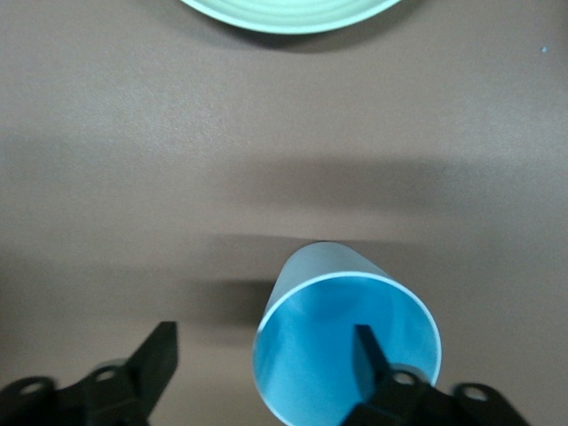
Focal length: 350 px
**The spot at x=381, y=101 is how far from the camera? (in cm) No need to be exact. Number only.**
20

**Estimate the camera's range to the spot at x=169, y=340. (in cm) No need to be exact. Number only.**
14

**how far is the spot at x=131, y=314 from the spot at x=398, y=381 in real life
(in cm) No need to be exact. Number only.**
18

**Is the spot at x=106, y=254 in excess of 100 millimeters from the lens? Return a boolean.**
true

